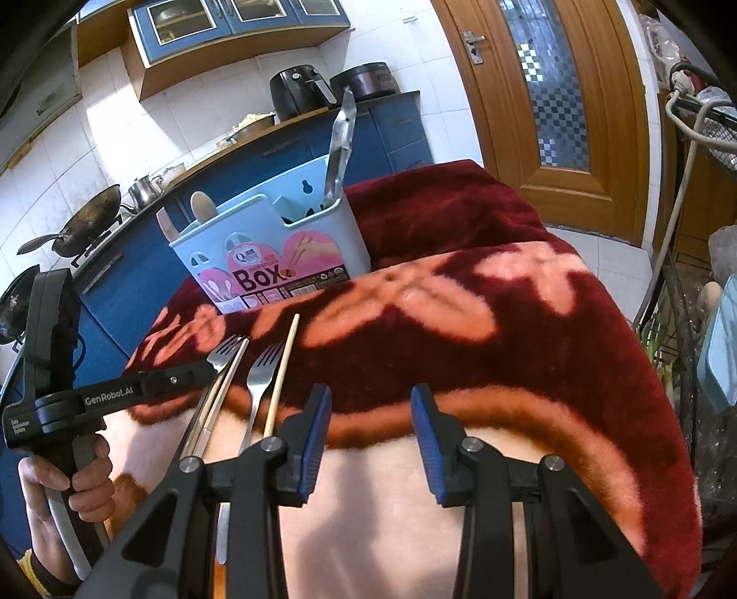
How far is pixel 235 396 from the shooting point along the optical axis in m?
0.190

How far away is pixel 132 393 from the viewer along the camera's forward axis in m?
0.117

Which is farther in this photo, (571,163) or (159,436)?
(571,163)

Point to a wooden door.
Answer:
(548, 92)

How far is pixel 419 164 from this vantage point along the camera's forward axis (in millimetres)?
1280

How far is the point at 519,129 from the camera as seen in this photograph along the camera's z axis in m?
0.948

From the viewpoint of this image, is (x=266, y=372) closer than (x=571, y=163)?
Yes

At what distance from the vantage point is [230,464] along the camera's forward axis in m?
0.072

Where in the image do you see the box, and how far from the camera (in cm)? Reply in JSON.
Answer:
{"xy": [277, 258], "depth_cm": 24.2}

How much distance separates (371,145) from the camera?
1.020 m

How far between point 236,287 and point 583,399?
11.82 inches

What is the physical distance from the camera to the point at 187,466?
6.3 centimetres

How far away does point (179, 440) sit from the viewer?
0.175m

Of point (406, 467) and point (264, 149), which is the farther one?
point (264, 149)

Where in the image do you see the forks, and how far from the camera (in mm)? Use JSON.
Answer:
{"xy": [263, 369], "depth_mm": 192}

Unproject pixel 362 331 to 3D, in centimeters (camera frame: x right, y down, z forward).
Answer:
(-0.5, 0.8, 19.6)

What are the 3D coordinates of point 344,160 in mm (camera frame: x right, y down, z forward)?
(-21, -131, 206)

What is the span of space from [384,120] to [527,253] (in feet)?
3.867

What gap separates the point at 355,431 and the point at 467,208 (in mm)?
248

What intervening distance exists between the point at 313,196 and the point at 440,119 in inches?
52.79
